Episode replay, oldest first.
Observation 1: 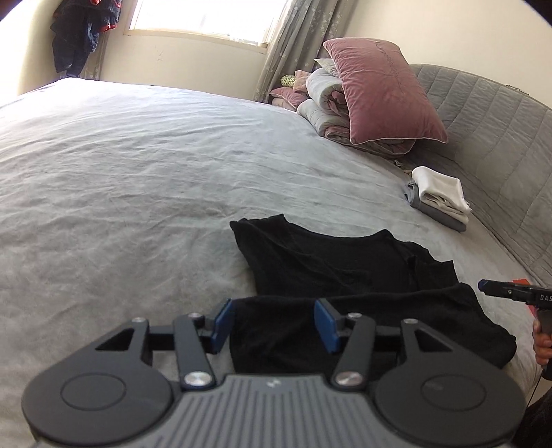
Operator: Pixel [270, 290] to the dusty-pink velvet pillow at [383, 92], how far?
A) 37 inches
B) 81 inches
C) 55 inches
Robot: A
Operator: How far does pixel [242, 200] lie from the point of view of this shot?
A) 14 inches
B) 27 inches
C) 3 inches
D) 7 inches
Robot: A
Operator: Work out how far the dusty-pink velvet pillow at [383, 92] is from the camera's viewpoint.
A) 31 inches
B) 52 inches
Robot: A
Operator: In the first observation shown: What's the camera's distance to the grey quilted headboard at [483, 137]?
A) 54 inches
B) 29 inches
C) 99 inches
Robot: B
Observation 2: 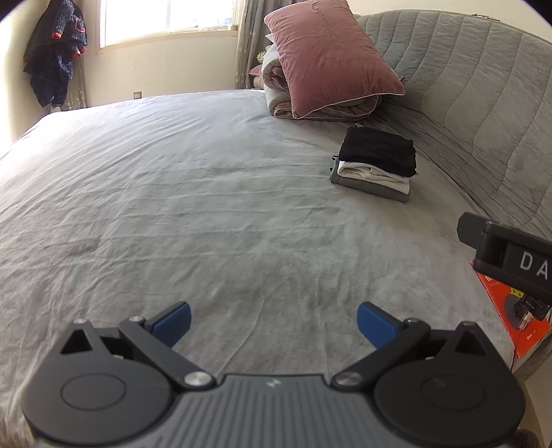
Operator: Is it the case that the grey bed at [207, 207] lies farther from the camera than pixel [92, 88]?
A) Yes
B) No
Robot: B
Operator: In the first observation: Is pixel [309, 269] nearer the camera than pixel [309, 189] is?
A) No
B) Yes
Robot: B
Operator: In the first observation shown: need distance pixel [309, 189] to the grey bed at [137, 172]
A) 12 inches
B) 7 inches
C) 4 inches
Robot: A
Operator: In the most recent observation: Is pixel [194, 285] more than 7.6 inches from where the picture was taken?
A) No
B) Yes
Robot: B
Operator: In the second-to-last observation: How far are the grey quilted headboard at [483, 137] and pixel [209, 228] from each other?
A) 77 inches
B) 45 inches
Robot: B
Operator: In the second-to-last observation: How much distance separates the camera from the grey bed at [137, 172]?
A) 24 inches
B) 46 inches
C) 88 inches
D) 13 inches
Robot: D
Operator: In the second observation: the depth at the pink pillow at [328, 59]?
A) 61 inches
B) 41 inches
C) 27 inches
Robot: C
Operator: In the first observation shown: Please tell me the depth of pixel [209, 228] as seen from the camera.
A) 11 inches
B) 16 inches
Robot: A
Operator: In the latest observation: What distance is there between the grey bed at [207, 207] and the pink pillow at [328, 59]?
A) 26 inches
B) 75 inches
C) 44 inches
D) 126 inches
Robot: A
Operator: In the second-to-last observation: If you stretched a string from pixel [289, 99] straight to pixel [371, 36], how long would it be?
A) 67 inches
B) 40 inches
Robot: B
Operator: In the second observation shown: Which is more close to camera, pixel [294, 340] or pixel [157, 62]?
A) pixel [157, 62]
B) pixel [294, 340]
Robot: B
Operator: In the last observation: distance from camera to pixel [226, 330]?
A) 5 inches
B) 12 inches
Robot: B
